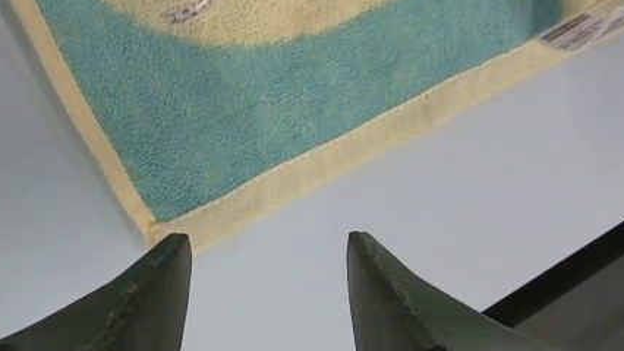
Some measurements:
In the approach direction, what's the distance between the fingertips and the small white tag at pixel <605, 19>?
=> 121 mm
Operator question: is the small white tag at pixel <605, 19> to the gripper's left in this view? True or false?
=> false
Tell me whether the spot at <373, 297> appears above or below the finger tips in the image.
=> below
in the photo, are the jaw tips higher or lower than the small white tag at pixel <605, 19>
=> lower
